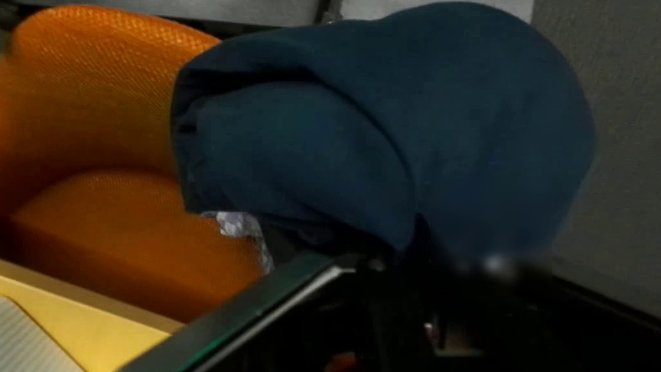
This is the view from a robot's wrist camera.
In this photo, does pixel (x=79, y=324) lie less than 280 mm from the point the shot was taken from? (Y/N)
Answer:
N.
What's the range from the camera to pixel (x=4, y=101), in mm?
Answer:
429 mm.
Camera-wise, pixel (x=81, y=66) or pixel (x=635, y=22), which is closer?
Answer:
Pixel (x=81, y=66).
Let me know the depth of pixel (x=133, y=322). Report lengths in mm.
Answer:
424 mm.
